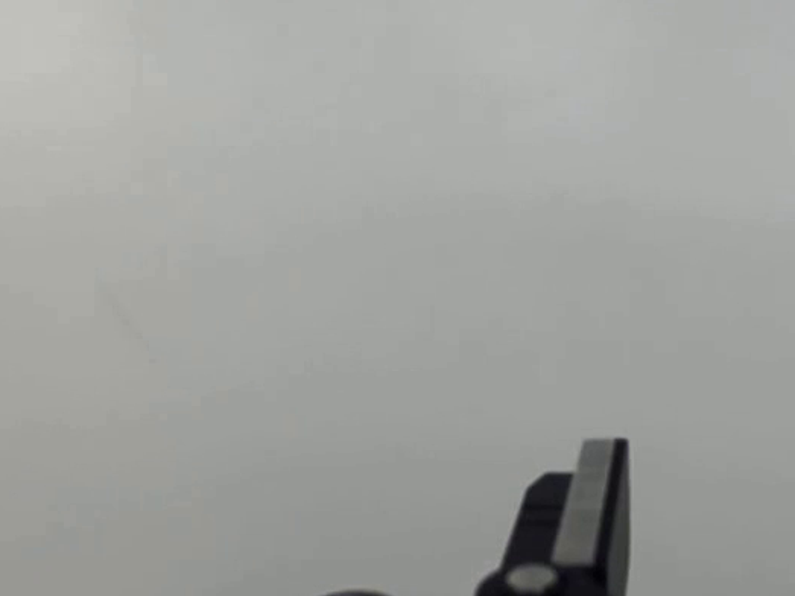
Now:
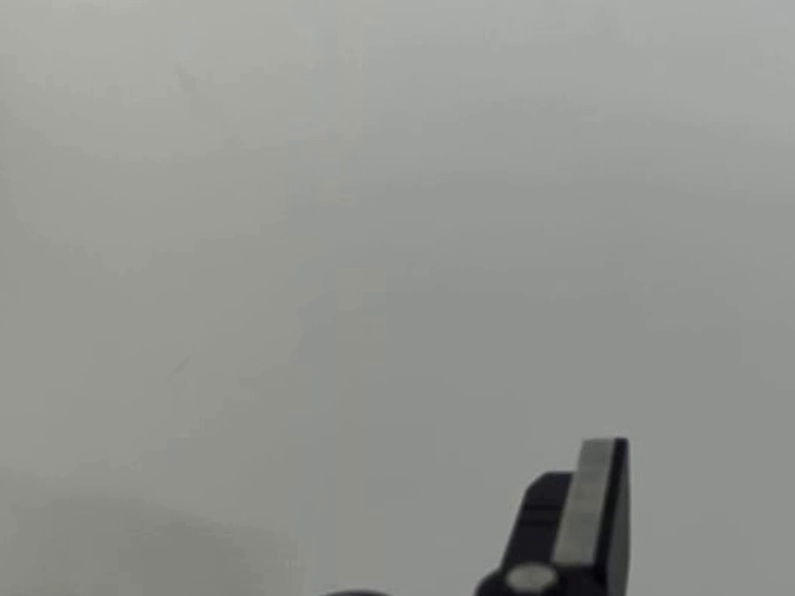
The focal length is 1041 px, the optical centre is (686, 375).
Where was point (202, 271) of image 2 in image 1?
[139, 539]
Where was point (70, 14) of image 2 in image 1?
out of view
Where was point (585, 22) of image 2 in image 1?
[610, 216]
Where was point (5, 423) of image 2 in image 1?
out of view
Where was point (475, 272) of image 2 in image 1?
[481, 528]
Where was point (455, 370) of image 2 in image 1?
out of view
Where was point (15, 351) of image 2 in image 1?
out of view
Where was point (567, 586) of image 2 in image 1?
on the gripper
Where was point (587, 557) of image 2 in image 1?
on the gripper
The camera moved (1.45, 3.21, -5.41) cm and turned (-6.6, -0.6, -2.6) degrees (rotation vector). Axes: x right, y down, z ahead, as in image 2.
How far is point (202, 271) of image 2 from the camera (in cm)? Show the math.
Match in image 1: (139, 539)
Lens distortion: small
With the camera's turn undone = (139, 539) rotated by (6.6, 0.6, 2.6) degrees = (154, 393)
Parallax in y = 393 - 271 = 122 px
Pixels from centre = 393 - 375 = 18 px
Depth = (focal length · move down - pixels from centre · move ahead) / parallax = (1041 · 3.21 - 18 · (-5.41)) / 122 = (3341.61 - (-97.38)) / 122 = 3438.99 / 122 = 28.2 cm
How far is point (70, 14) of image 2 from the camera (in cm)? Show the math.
Match in image 1: out of view, so can't triangulate
Depth ≈ 28.4 cm
